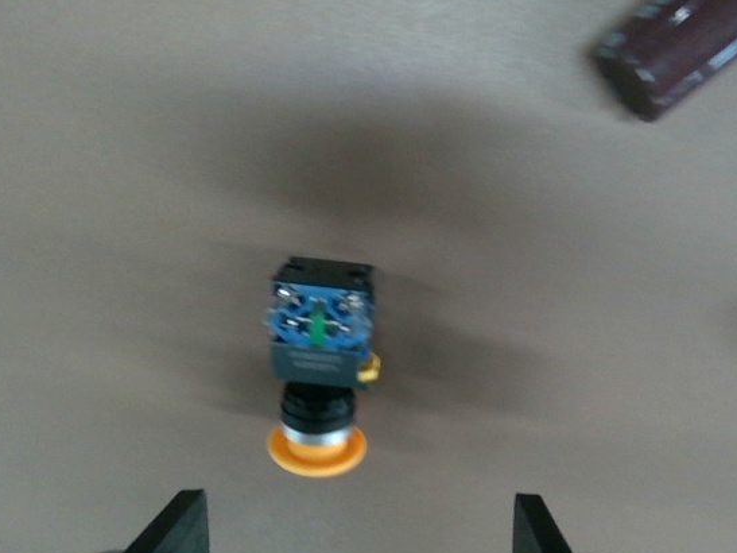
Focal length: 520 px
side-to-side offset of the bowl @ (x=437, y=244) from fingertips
no bowl in view
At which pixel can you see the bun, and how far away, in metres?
not found
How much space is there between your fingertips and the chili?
no chili in this image
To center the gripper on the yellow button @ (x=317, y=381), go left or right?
left
